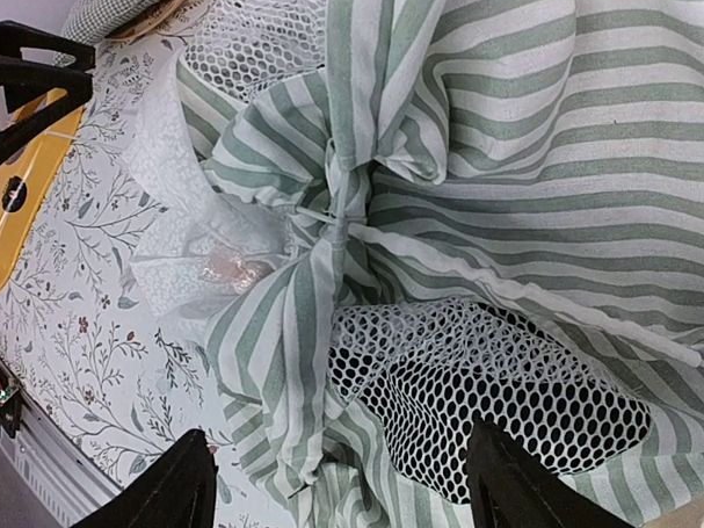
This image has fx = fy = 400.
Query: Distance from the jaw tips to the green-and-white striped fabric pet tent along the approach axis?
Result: 0.099 meters.
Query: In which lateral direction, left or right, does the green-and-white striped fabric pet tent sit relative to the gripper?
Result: Right.
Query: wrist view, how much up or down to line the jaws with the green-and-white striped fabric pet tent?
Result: 0.057 meters up.
